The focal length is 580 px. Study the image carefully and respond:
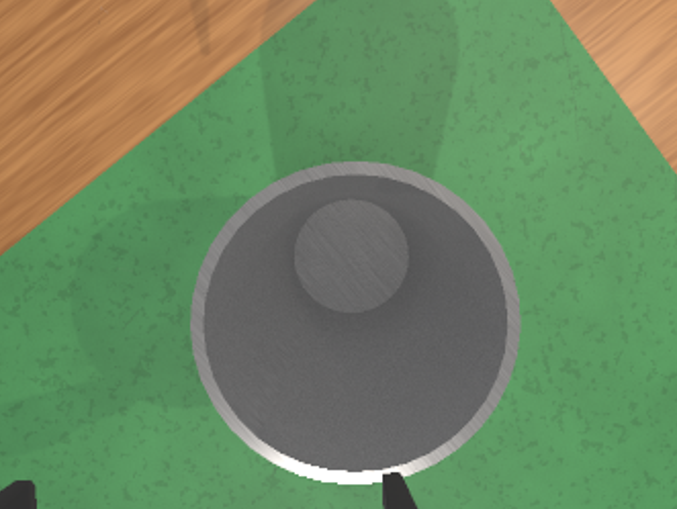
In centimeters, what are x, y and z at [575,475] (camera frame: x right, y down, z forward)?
(10.4, 9.6, 25.8)

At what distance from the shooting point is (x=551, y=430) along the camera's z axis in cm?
25.5

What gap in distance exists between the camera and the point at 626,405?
253 mm

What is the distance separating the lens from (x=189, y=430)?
257 millimetres

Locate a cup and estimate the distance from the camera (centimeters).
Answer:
(354, 321), 23.4 centimeters

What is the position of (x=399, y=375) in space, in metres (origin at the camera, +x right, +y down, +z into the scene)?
(0.019, 0.037, 0.181)

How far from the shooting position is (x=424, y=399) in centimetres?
16.1

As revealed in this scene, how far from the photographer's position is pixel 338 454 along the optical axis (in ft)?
0.48

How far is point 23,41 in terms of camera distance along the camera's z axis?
236 millimetres

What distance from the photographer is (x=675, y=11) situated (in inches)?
9.07

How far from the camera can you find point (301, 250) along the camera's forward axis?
0.788 feet
